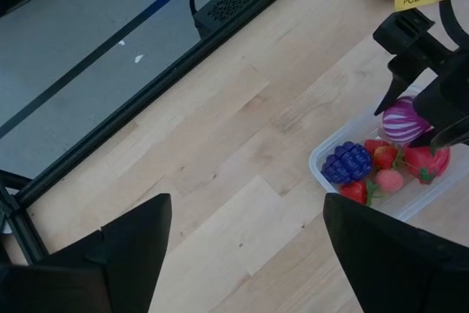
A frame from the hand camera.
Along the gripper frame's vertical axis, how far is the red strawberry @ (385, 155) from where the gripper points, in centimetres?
The up/down offset of the red strawberry @ (385, 155) from the tool axis, in the end effector's frame, is 5.4 centimetres down.
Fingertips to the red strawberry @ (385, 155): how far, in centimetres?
I'd put it at 28.8 centimetres.
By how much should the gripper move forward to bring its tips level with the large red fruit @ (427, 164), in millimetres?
Approx. 203 millimetres.
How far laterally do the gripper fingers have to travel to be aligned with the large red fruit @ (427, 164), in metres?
Roughly 0.222 metres right for the large red fruit @ (427, 164).
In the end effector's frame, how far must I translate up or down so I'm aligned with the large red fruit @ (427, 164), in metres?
For the arm to point straight at the large red fruit @ (427, 164), its up/down shift in the end effector's frame is 0.060 metres down.
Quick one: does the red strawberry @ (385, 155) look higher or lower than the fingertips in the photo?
In the photo, the red strawberry @ (385, 155) appears higher than the fingertips.
